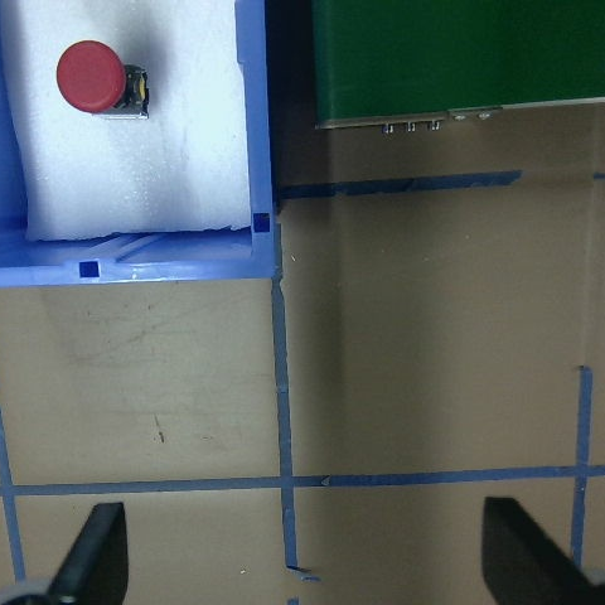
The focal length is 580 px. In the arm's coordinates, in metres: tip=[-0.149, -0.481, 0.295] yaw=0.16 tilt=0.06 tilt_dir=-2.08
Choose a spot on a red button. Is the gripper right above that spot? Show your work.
Red button: at (90, 76)
Where the gripper would land: (287, 315)
Error right in the picture ≈ -0.109 m
Error up in the picture ≈ 0.158 m
Picture right, in the arm's axes = (cos(yaw), sin(yaw)) = (cos(0.16), sin(0.16)) = (0.987, 0.159)
Picture up, in the arm's axes = (-sin(yaw), cos(yaw)) = (-0.159, 0.987)
Move = error right × picture right + error up × picture up = -0.109 × (0.987, 0.159) + 0.158 × (-0.159, 0.987) = (-0.133, 0.139) m
New position = tip + move = (-0.149, -0.481) + (-0.133, 0.139) = (-0.282, -0.342) m
Length of the move = √((-0.133)² + 0.139²) = 0.192 m
Lined up (within 0.02 m)? 0.192 ≥ 0.02, so no
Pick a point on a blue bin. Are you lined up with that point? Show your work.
Blue bin: at (88, 264)
Where the gripper would land: (287, 315)
Error right in the picture ≈ -0.108 m
Error up in the picture ≈ 0.056 m
Picture right, in the arm's axes = (cos(yaw), sin(yaw)) = (cos(0.16), sin(0.16)) = (0.987, 0.159)
Picture up, in the arm's axes = (-sin(yaw), cos(yaw)) = (-0.159, 0.987)
Move = error right × picture right + error up × picture up = -0.108 × (0.987, 0.159) + 0.056 × (-0.159, 0.987) = (-0.115, 0.038) m
New position = tip + move = (-0.149, -0.481) + (-0.115, 0.038) = (-0.264, -0.443) m
Length of the move = √((-0.115)² + 0.038²) = 0.121 m
Lined up (within 0.02 m)? 0.121 ≥ 0.02, so no
